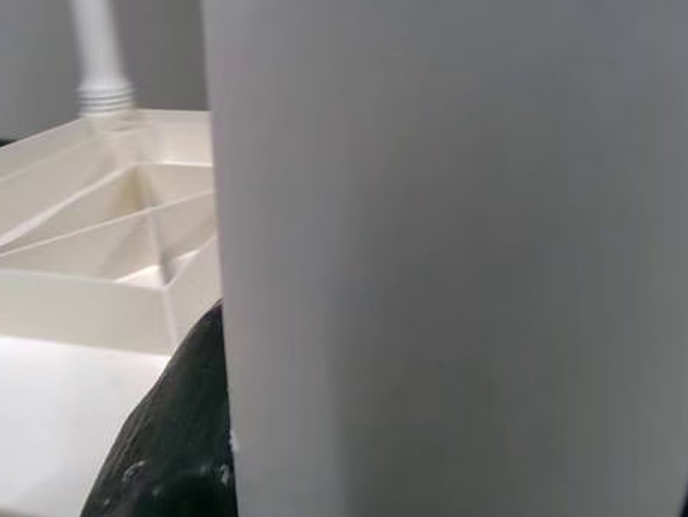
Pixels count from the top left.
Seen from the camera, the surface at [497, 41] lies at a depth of 46 millimeters.
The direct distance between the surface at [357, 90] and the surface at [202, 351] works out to 34 millimeters.
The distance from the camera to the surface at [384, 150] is 50 millimeters.
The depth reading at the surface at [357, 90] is 49 millimeters.
